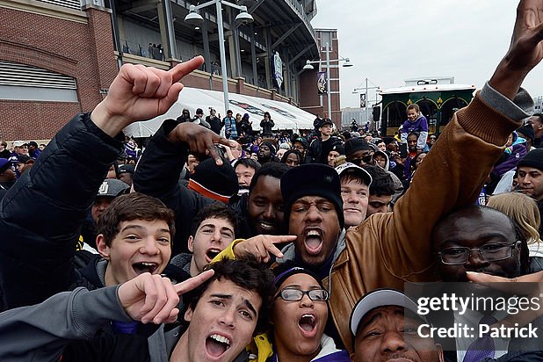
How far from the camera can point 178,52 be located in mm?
31951

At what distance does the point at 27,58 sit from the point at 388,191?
19.0 metres

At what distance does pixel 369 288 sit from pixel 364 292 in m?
0.04

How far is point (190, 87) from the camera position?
980 inches

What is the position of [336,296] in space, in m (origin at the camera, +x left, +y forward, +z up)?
(-0.38, 2.06, -0.67)

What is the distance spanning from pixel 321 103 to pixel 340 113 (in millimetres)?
11842

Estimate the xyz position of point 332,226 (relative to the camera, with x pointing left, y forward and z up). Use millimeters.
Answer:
(-444, 2596, -328)

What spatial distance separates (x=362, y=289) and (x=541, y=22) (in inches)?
57.7

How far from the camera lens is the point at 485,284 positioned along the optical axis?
100cm

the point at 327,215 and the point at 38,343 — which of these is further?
the point at 327,215

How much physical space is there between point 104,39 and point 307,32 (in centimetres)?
3166

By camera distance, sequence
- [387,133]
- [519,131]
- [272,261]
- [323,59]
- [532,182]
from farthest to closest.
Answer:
[323,59] → [387,133] → [519,131] → [532,182] → [272,261]

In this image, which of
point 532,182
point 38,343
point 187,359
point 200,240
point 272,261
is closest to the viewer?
point 38,343

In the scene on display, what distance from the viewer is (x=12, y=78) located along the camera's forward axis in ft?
58.5

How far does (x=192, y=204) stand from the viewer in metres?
3.96

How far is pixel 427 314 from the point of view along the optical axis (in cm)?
164

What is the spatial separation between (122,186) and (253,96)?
31.5 meters

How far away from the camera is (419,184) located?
162cm

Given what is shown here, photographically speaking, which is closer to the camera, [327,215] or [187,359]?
[187,359]

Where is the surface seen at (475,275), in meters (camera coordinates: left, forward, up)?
(-0.59, 0.99, -0.27)

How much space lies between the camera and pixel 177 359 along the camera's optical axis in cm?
185

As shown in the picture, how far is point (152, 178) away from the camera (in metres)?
3.44

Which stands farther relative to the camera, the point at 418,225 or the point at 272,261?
the point at 272,261
